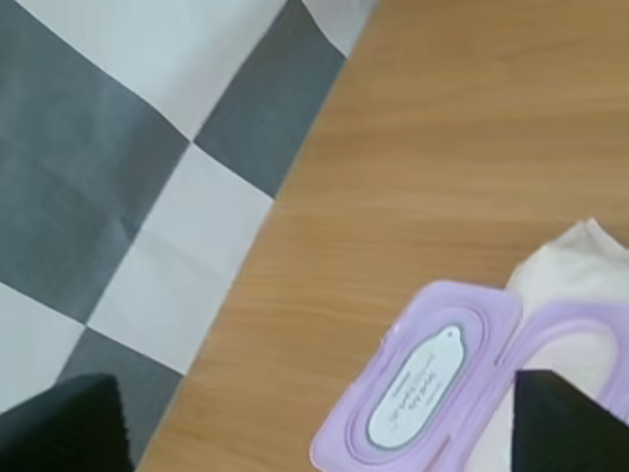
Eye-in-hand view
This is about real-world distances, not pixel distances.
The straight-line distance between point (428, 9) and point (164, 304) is 33 cm.
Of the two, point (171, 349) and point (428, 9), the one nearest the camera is point (171, 349).
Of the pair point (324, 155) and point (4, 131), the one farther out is point (324, 155).
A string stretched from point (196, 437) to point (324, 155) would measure 24 cm.
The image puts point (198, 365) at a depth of 51 cm.
